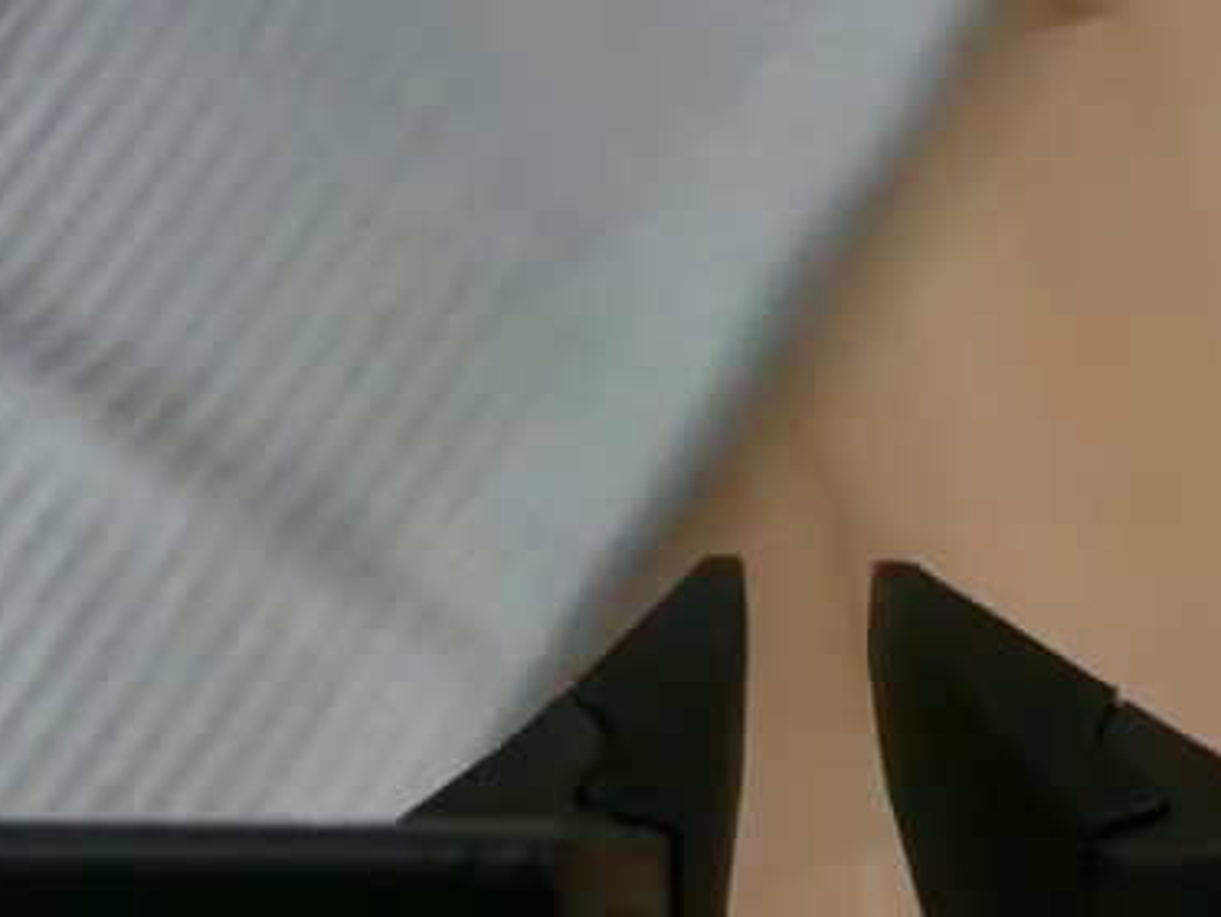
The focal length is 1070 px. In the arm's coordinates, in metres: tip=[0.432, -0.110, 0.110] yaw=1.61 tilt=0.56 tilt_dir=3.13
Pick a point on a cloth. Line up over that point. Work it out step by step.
Cloth: at (319, 270)
Where the gripper would land: (762, 648)
Error right in the image ≈ -0.082 m
Error up in the image ≈ 0.069 m
Image right, in the arm's axes = (cos(yaw), sin(yaw)) = (cos(1.61), sin(1.61)) = (-0.039, 0.999)
Image up, in the arm's axes = (-sin(yaw), cos(yaw)) = (-0.999, -0.039)
Move = error right × image right + error up × image up = -0.082 × (-0.039, 0.999) + 0.069 × (-0.999, -0.039) = (-0.066, -0.085) m
Target = tip + move = (0.432, -0.110) + (-0.066, -0.085) = (0.366, -0.195) m
Length of the move = √((-0.066)² + (-0.085)²) = 0.108 m
Lined up before moving (within 0.02 m)? 0.108 ≥ 0.02, so no
